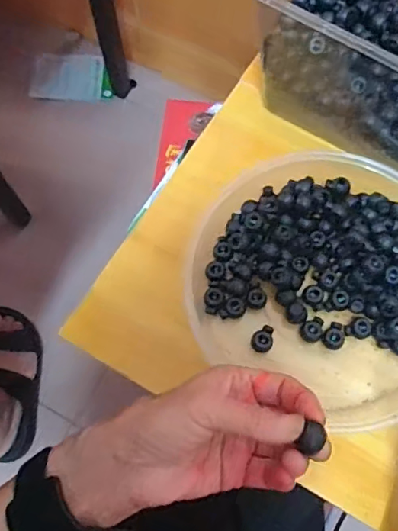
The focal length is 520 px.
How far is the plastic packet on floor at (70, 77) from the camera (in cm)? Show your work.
Edge pixels: (29, 87), (111, 88)
Real size: about 18.1 cm
Apparent size = sqrt((111 - 29)^2 + (88 - 87)^2) = 82 px
Depth = focal length * real size / apparent size = 520 * 18.1 / 82 = 114.8 cm
